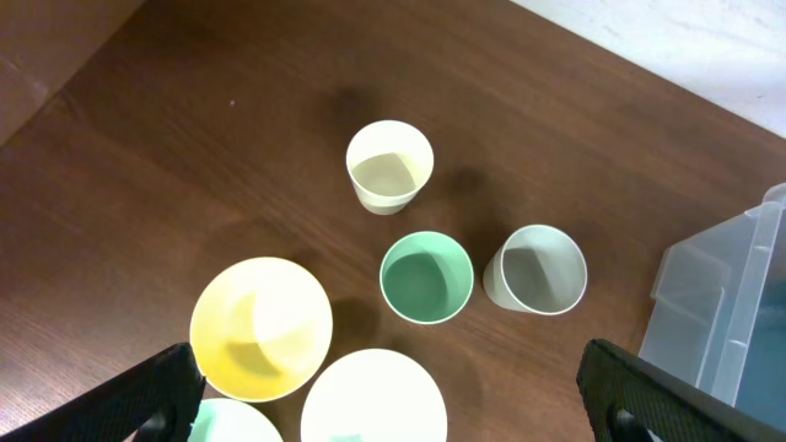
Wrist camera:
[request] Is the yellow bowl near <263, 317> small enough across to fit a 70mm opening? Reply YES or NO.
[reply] NO.
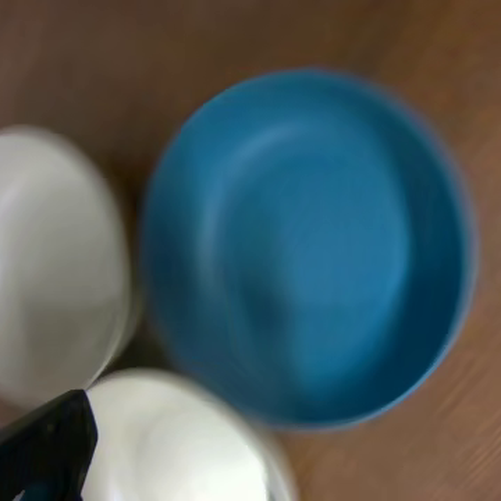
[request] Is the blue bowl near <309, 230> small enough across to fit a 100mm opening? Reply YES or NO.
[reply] NO.
